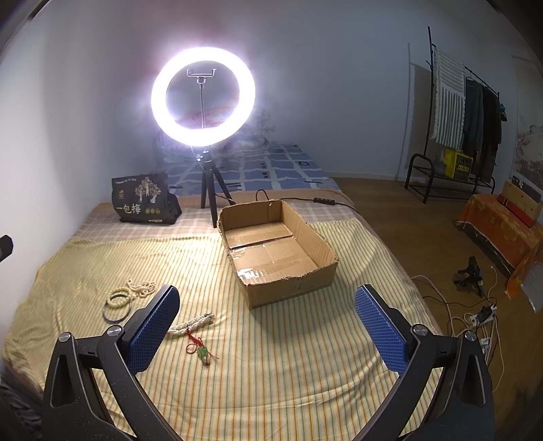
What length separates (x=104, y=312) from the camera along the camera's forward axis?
28.9 cm

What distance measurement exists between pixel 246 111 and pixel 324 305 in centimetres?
46.0

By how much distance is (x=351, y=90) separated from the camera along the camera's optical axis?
56.84 inches

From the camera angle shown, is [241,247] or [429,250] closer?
[241,247]

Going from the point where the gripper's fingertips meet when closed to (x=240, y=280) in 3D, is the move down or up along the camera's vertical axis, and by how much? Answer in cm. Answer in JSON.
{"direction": "down", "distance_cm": 4.6}

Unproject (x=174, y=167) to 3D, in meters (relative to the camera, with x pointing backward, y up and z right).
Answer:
(-1.134, 0.350, -0.552)

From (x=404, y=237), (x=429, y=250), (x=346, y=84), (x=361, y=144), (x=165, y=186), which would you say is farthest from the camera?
(x=361, y=144)

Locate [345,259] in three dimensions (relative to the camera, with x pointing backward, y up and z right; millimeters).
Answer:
(-423, -73, 168)

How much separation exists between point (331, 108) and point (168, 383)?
195.3 cm

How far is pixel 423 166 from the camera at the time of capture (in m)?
1.650

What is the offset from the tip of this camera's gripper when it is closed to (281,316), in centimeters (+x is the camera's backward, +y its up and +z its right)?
(-18.7, -11.1, 2.2)

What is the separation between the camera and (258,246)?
1.525 ft

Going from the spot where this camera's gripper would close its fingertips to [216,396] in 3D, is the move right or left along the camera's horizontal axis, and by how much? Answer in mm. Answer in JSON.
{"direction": "left", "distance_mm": 67}

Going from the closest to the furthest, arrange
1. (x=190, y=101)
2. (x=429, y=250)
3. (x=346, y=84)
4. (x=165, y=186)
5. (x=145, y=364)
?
1. (x=145, y=364)
2. (x=190, y=101)
3. (x=165, y=186)
4. (x=429, y=250)
5. (x=346, y=84)

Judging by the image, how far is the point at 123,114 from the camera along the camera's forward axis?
765 millimetres

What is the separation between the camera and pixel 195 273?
0.399 meters

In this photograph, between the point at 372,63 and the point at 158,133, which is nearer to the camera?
the point at 158,133

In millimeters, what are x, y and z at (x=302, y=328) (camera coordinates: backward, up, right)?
(-294, -161, 55)

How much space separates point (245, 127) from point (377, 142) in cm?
133.8

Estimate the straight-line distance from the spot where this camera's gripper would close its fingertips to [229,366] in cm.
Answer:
20.2

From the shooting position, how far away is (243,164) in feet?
3.690

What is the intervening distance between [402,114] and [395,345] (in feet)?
7.405

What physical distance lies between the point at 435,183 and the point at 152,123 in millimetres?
2714

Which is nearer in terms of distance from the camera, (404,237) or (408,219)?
(404,237)

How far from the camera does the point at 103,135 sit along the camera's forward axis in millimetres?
646

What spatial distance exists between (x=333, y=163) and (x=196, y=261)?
5.679 feet

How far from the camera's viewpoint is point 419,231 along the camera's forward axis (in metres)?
1.117
